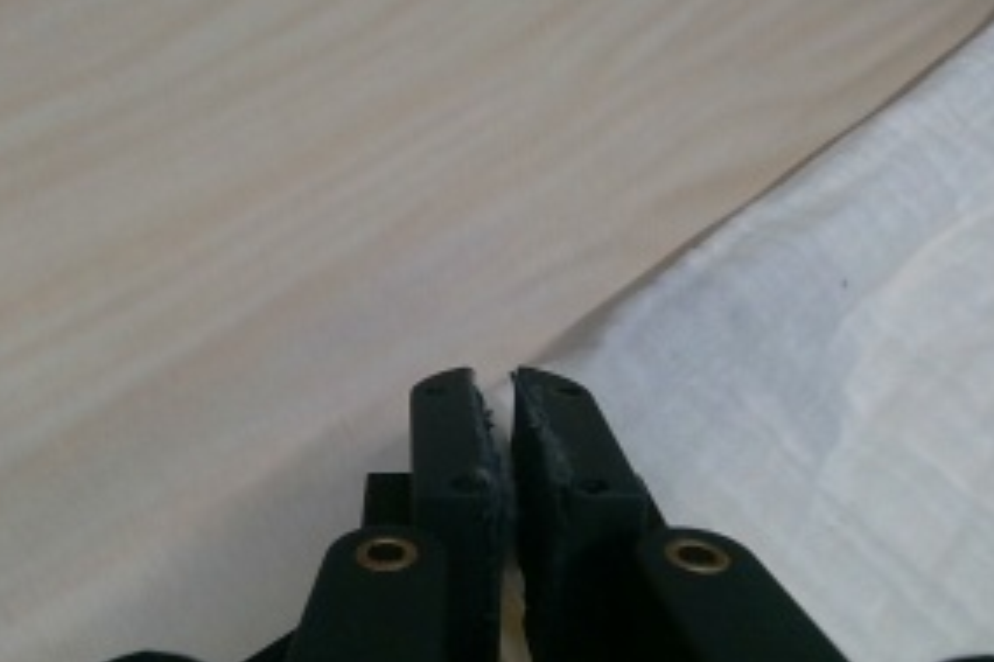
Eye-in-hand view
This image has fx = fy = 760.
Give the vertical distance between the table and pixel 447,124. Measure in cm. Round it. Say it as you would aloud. zero centimetres
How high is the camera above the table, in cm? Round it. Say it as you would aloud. thirteen centimetres
